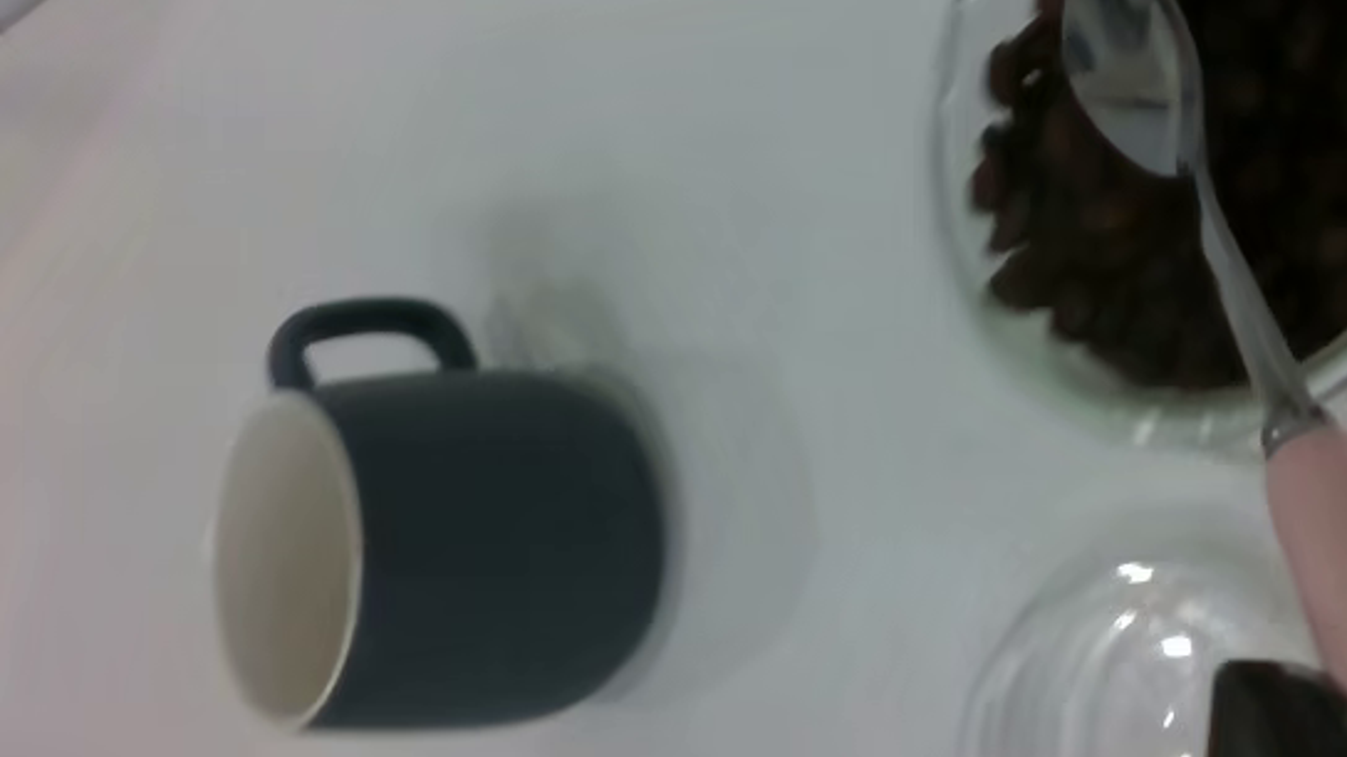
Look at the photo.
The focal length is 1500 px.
Operator: To grasp the grey cup at (446, 545), what opening width is needed (cm)?
Robot: The breadth of the grey cup at (446, 545) is about 11.2cm.
Operator: What is the distance between the camera and the spoon at (1165, 102) (cm)?
Robot: The camera is separated from the spoon at (1165, 102) by 20.5cm.
Operator: So how far is the grey cup at (446, 545) from the spoon at (1165, 102) (cm)?
Robot: The grey cup at (446, 545) and the spoon at (1165, 102) are 19.9cm apart.
